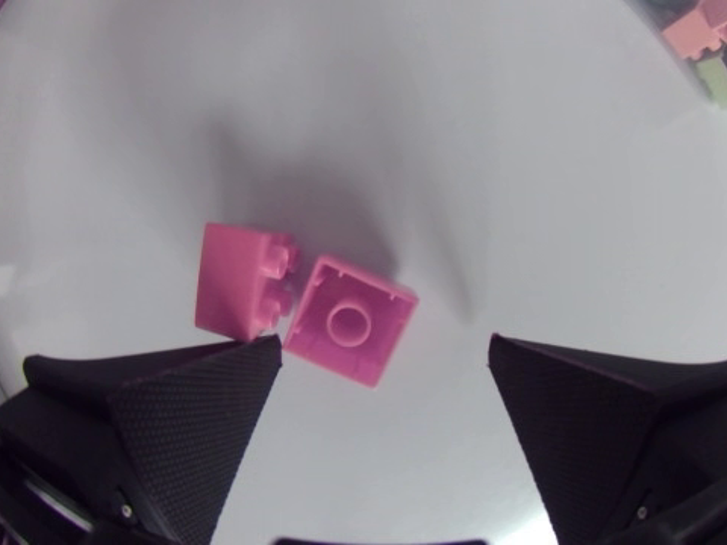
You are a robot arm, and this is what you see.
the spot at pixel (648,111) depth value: 0.10 m
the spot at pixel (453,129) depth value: 0.11 m
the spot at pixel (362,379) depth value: 0.10 m
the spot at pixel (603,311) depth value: 0.12 m
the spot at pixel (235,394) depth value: 0.08 m
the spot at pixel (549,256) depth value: 0.11 m
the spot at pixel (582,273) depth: 0.11 m
